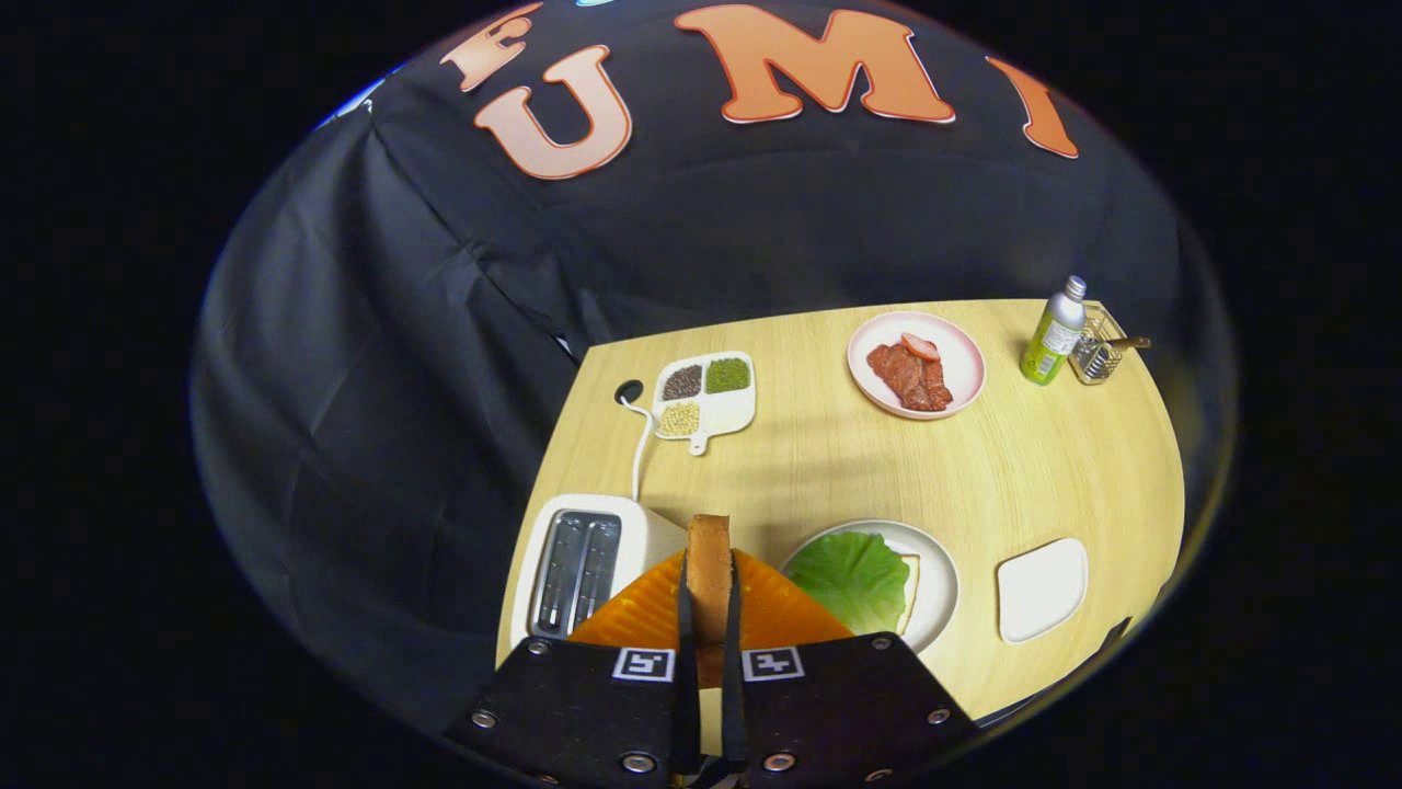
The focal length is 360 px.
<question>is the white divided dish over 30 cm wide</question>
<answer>Nope.</answer>
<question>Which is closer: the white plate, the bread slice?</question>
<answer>bread slice</answer>
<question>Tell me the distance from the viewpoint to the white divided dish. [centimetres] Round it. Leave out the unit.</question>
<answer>54</answer>
